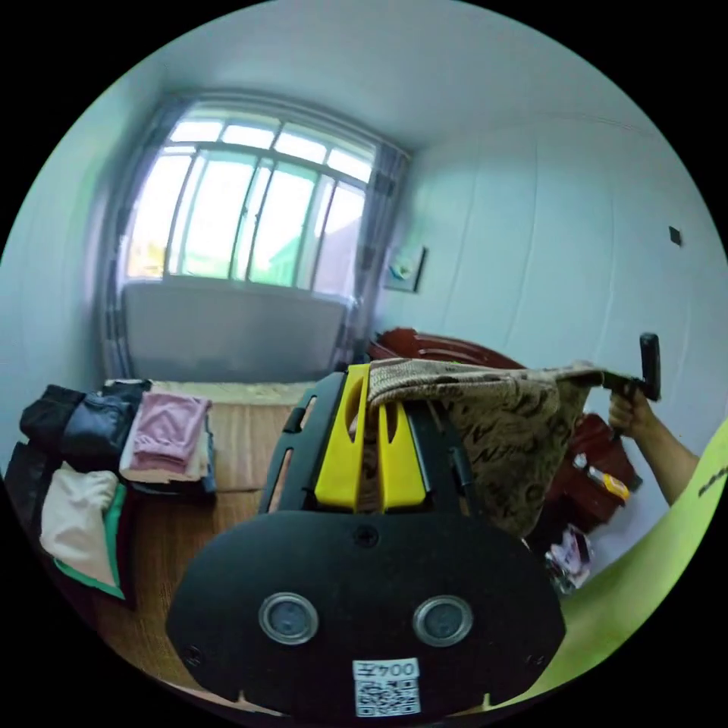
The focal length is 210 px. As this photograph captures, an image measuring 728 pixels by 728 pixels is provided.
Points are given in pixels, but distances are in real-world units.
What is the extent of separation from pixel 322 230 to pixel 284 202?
52.3cm

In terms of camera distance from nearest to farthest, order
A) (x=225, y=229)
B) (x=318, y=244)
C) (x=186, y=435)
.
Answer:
1. (x=186, y=435)
2. (x=225, y=229)
3. (x=318, y=244)

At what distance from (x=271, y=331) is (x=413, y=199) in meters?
2.159

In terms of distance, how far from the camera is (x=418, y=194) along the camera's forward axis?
1.860 m

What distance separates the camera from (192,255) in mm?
1463

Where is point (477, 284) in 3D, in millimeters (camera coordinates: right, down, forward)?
(852, -673, 1467)

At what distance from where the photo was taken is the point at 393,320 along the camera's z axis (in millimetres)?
2290

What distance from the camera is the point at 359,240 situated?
2.123 m

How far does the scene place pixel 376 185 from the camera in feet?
6.240

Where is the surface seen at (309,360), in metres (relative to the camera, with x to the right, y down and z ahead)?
(-0.684, -0.120, 2.433)

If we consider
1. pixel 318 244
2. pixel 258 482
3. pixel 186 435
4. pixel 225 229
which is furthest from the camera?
pixel 318 244

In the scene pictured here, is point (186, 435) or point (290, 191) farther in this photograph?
point (290, 191)

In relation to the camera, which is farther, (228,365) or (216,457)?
(228,365)

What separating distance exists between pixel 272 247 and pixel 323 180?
3.124ft

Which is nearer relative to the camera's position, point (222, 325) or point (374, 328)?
point (222, 325)

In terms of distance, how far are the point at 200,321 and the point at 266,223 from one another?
46.01 inches

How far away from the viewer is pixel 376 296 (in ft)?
8.272

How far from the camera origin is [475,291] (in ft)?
4.861

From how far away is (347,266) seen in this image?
91.79 inches

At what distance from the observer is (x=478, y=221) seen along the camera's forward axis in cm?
138.2

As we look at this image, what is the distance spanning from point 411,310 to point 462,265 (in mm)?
680

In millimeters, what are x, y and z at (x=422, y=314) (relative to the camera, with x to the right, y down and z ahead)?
(514, -535, 1946)

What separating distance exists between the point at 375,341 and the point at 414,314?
54.7 cm
